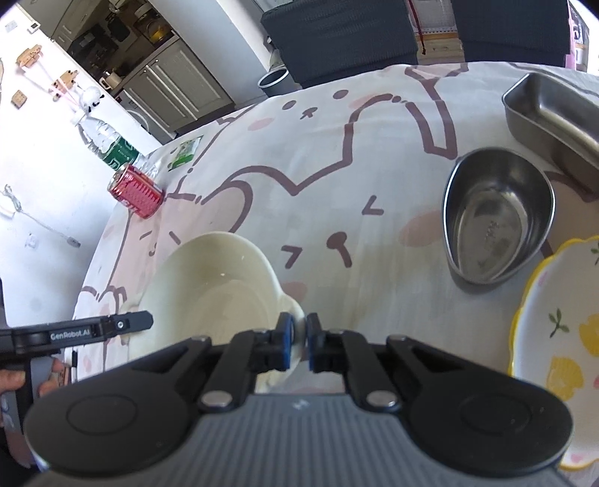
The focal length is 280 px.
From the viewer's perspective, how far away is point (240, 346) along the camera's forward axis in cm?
8.1

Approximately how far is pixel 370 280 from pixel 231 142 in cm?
33.4

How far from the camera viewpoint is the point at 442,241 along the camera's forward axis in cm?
20.7

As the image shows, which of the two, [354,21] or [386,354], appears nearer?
[386,354]

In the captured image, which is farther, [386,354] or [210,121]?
[210,121]

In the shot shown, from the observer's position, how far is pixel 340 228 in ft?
0.847

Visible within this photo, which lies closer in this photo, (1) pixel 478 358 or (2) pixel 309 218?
(1) pixel 478 358

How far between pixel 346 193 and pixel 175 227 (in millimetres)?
258

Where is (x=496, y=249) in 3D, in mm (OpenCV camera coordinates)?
(155, -4, 180)

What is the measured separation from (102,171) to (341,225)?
3.556ft

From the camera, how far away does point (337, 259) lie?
0.245 m

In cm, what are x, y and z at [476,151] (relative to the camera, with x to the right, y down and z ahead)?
(13.8, -8.0, 17.5)

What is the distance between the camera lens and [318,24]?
55.5cm

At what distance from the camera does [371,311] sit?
0.211m

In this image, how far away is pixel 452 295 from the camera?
0.186 meters

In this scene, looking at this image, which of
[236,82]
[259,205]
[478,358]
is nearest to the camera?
[478,358]

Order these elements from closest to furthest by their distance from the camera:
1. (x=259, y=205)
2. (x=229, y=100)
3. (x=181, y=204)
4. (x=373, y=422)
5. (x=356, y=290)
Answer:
1. (x=373, y=422)
2. (x=356, y=290)
3. (x=259, y=205)
4. (x=181, y=204)
5. (x=229, y=100)

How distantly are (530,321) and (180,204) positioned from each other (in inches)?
17.82

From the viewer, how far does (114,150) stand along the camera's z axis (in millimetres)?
421

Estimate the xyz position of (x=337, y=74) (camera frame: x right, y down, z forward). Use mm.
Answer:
(111, -533, 697)

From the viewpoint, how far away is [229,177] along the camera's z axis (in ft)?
1.242

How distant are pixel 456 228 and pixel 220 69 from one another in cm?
228.2

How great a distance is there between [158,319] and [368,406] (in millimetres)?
198
